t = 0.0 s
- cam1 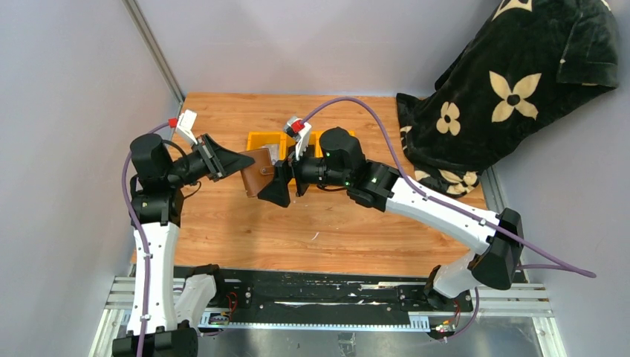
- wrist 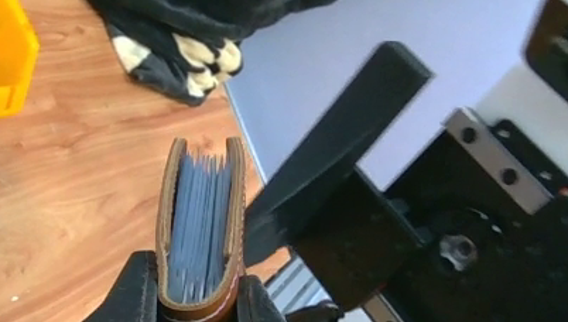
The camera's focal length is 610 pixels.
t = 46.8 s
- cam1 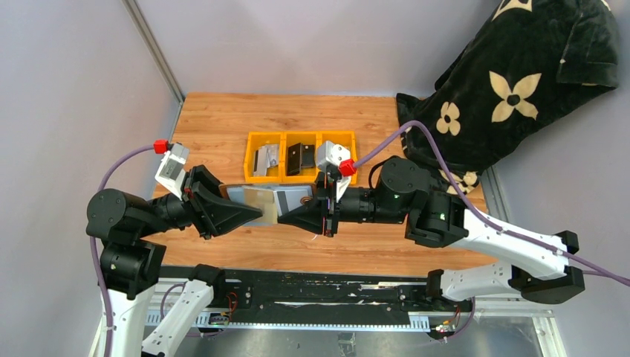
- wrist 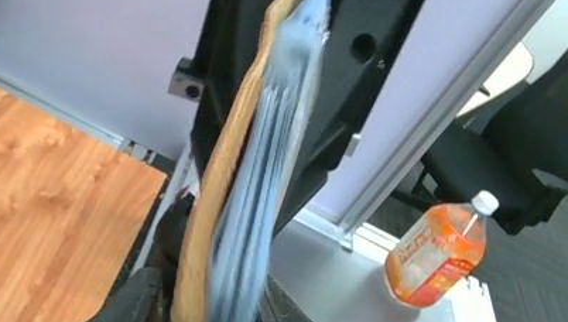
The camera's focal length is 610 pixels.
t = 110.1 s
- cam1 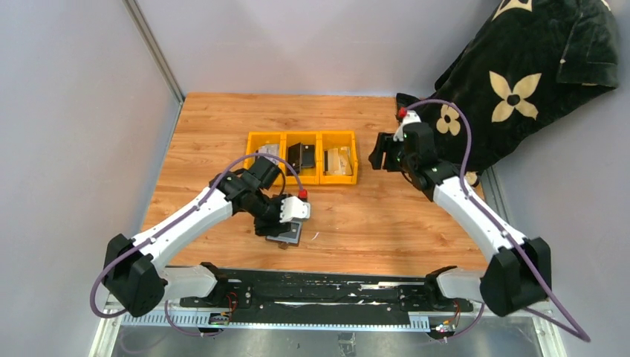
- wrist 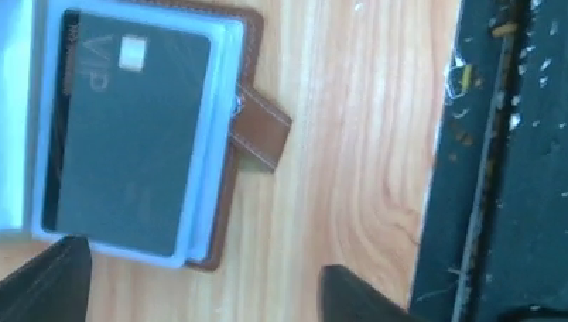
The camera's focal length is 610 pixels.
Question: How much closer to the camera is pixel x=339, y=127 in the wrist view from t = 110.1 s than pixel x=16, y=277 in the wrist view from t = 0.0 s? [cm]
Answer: 23.6 cm

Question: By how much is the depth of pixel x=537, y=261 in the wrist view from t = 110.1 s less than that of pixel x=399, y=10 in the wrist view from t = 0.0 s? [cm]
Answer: 60.3 cm

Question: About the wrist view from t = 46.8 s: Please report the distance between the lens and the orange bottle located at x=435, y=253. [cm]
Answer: 89.6 cm

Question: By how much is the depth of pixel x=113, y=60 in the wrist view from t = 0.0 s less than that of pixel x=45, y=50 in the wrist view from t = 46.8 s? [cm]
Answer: 21.8 cm

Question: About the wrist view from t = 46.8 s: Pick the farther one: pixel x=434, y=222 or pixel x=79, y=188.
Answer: pixel x=434, y=222

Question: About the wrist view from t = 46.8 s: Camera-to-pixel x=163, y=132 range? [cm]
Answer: 98.0 cm

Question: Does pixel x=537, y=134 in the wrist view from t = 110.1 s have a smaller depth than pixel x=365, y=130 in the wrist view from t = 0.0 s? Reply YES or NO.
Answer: NO

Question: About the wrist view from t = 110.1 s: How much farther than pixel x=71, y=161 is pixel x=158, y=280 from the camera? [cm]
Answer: 3.6 cm

